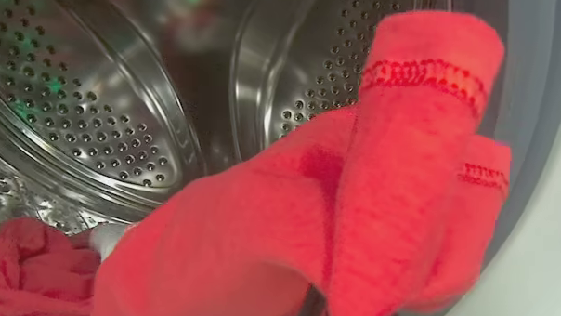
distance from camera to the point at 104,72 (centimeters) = 47.0
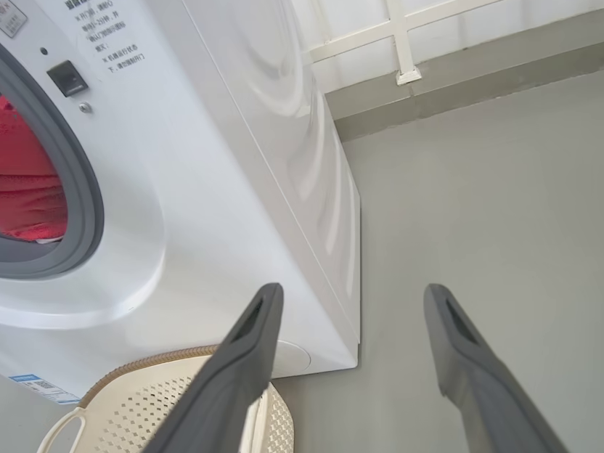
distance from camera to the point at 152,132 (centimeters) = 27.6
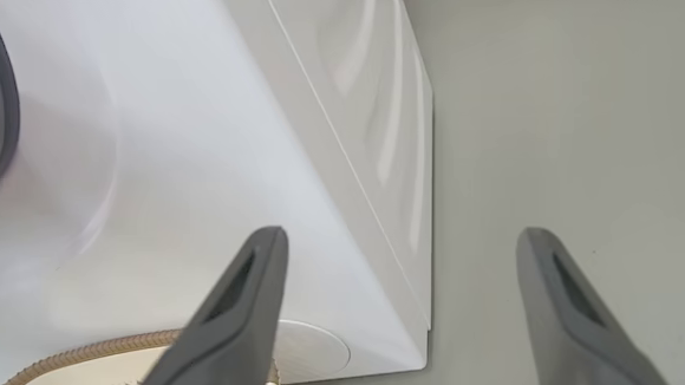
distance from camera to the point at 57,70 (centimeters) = 32.1
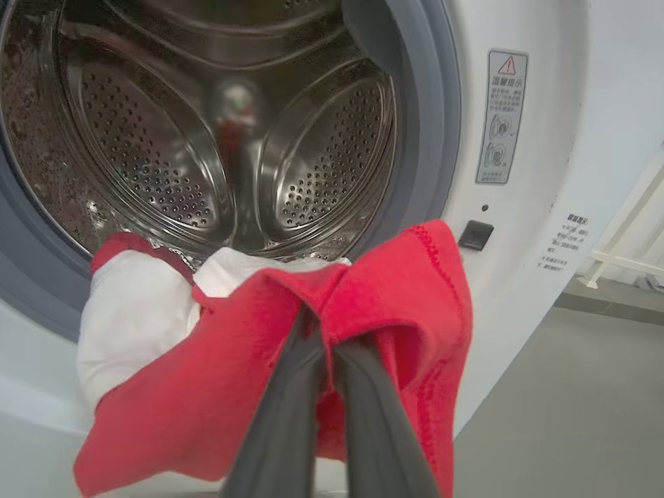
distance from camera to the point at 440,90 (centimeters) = 18.8
